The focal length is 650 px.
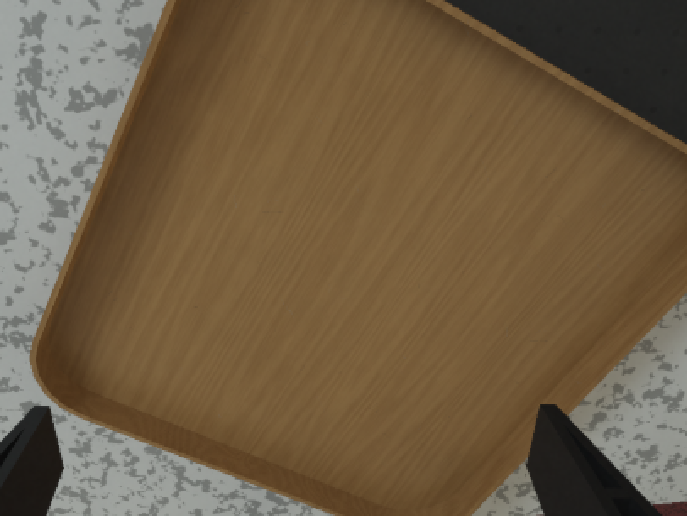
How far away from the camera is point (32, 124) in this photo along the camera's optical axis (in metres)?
0.201

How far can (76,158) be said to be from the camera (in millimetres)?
207

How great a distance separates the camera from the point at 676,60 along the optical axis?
0.660 feet

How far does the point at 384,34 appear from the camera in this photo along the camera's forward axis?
190 mm

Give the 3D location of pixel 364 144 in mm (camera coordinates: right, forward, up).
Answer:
(6, 205, 36)

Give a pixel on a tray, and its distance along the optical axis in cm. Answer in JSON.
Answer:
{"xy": [361, 237], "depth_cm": 22.1}

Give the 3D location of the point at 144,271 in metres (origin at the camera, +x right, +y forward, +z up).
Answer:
(-0.070, 0.223, -0.005)

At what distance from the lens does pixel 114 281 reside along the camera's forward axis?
0.224m

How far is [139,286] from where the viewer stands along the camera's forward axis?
0.226 metres

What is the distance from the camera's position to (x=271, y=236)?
21.9 centimetres

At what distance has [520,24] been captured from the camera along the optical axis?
194 millimetres
